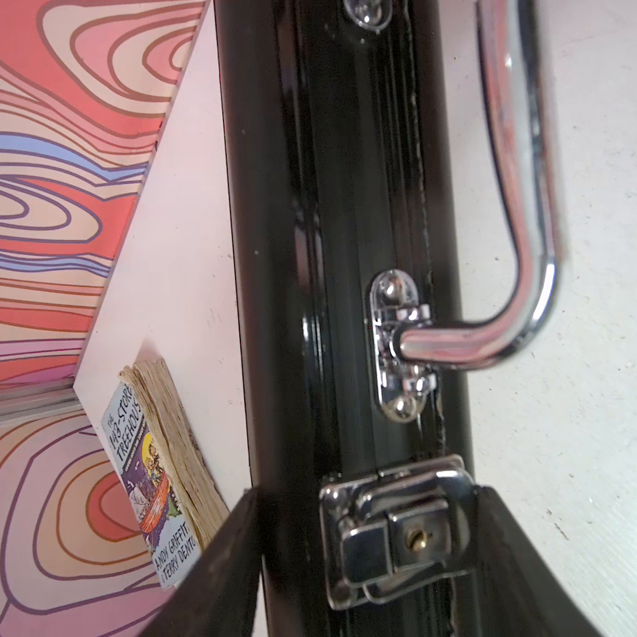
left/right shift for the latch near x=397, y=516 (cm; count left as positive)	-0.9
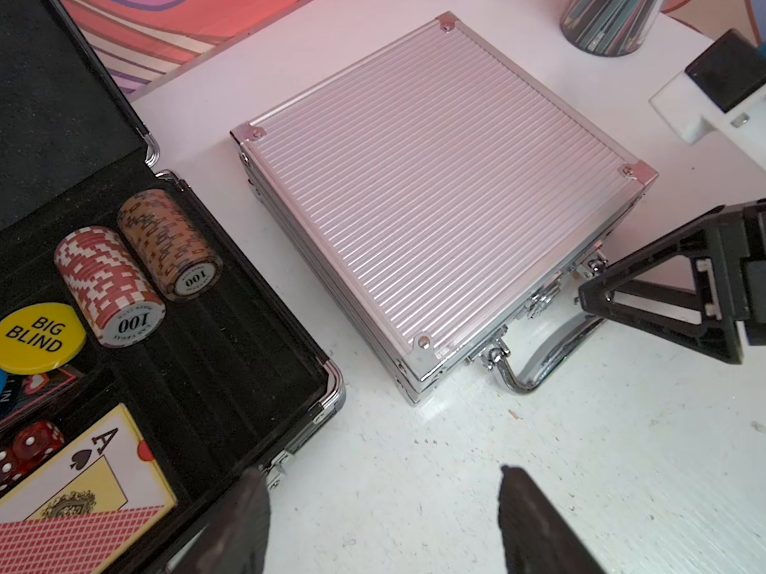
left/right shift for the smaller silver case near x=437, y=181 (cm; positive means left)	-3.9
